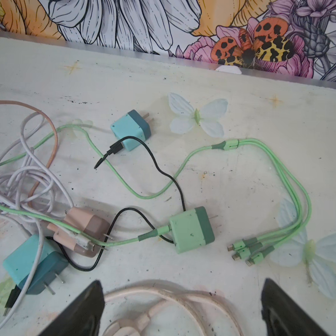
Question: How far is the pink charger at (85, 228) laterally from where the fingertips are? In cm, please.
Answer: For the pink charger at (85, 228): 10.5 centimeters to the left.

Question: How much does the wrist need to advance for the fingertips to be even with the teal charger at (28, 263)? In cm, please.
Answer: I'd say 8.2 centimeters.

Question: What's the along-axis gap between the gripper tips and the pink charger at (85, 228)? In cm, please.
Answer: 10.9 centimeters or so.

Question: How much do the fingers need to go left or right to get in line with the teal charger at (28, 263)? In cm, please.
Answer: Something like 15.8 centimeters to the left.

